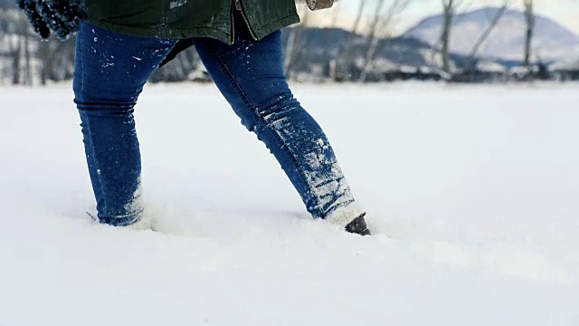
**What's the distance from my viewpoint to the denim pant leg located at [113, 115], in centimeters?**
260.7 cm

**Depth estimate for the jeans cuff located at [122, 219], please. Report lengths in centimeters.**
263.9 cm

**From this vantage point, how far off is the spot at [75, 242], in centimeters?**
236.2 cm

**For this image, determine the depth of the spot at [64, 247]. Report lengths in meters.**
2.326 m

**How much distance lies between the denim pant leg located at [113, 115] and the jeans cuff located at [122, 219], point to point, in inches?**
12.3 in

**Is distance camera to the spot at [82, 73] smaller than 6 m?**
yep

